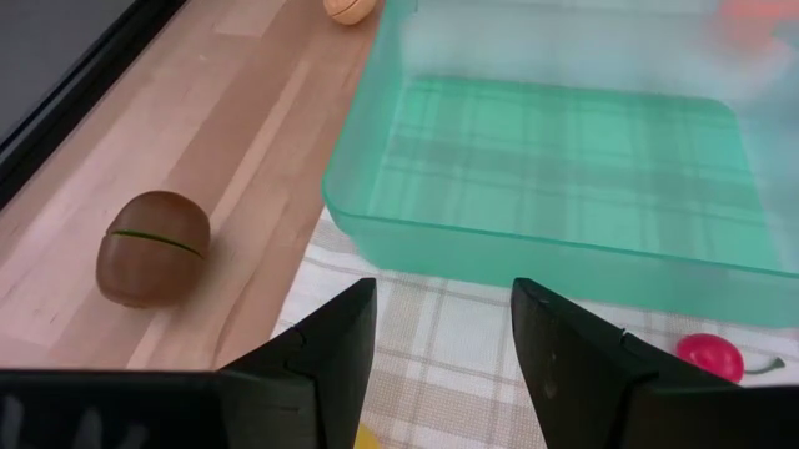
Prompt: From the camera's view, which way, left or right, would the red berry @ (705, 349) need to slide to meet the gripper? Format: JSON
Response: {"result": "left"}

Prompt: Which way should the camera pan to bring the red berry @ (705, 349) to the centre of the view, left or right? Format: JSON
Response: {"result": "right"}

